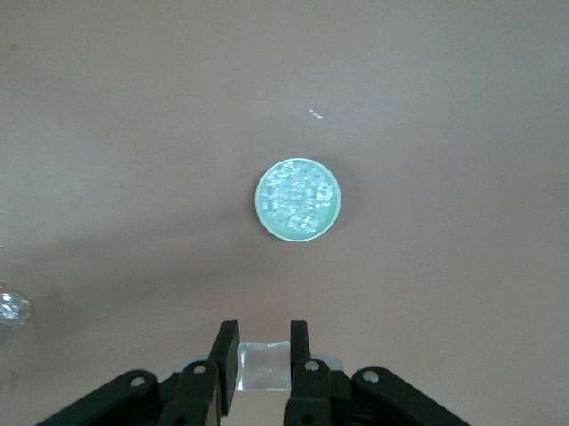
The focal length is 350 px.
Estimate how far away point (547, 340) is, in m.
0.640
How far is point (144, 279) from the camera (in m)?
0.626
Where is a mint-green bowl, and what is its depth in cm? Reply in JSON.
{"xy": [297, 194], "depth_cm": 56.8}
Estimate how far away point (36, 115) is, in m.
0.581
